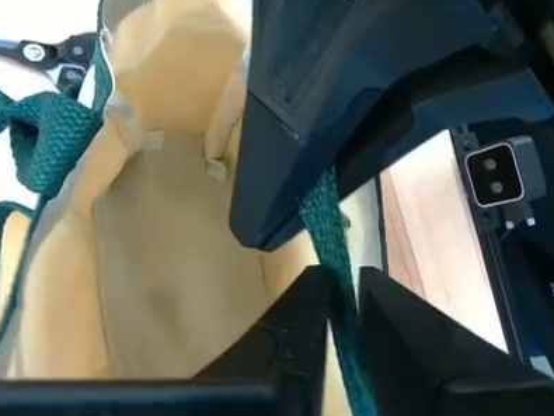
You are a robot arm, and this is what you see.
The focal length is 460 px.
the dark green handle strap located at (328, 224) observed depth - 4.2 inches
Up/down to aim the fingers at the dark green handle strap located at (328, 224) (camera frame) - Up
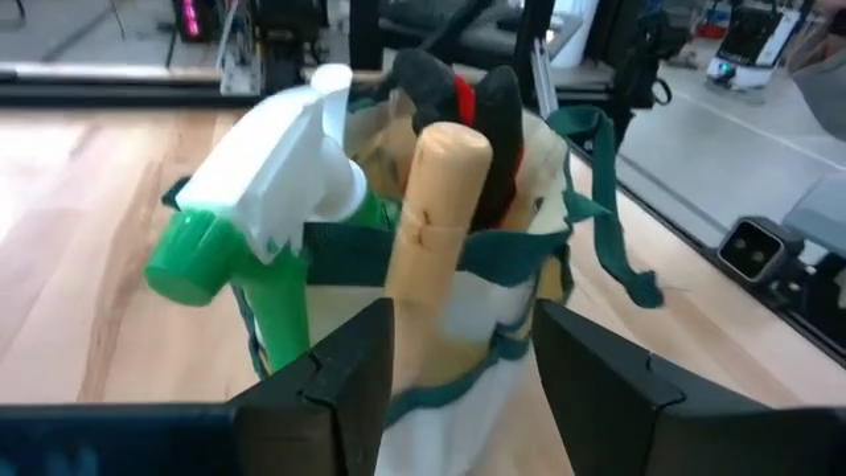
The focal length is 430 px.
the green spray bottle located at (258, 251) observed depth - 3.8 inches
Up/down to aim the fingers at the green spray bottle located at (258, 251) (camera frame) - Up
